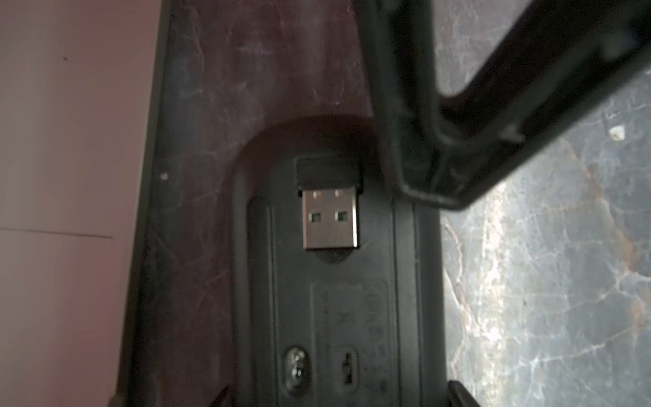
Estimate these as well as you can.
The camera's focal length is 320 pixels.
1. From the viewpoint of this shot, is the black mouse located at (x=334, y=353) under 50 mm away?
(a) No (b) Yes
a
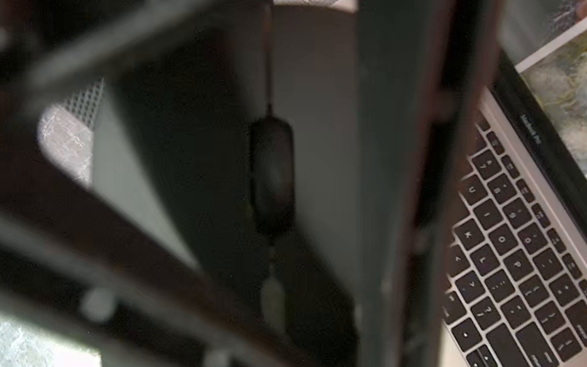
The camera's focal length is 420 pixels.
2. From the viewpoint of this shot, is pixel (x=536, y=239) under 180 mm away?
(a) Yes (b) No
b
